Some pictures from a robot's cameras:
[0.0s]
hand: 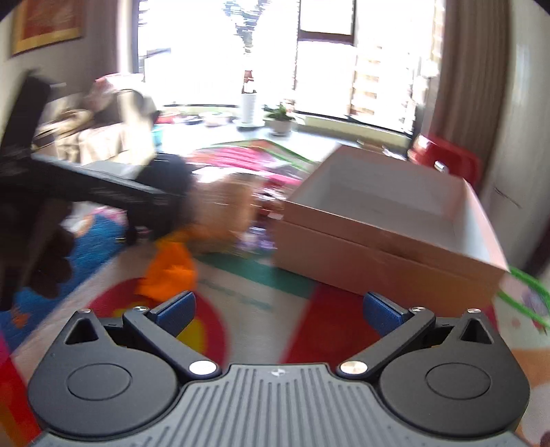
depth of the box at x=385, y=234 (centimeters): 17.3
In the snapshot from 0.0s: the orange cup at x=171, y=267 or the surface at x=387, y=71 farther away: surface at x=387, y=71
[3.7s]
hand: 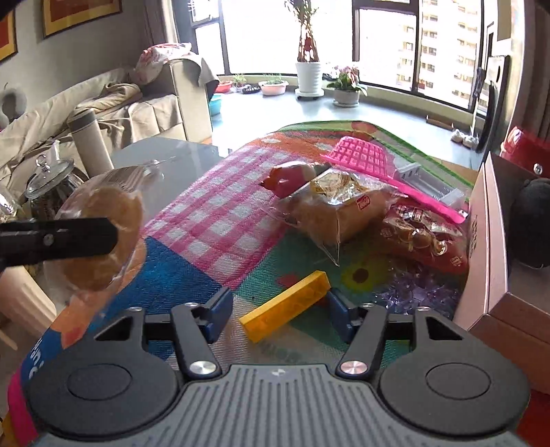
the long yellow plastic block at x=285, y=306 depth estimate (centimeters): 15.0
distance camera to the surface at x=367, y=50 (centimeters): 215.1
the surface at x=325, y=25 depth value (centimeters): 213.6
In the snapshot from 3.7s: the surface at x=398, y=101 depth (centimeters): 222.5
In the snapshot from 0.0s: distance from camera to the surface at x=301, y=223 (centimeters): 19.9
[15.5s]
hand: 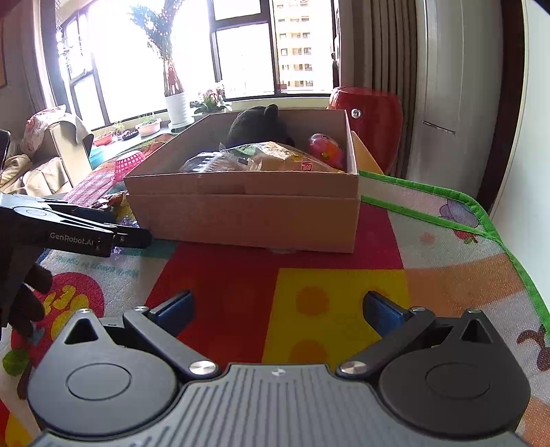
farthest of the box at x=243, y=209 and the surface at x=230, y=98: surface at x=230, y=98
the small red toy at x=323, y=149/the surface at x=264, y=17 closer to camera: small red toy at x=323, y=149
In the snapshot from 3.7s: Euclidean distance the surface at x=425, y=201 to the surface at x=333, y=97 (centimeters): 262.8
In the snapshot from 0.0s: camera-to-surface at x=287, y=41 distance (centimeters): 235.7
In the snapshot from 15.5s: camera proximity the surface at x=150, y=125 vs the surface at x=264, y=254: surface at x=264, y=254
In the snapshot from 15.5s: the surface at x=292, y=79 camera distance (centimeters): 252.8
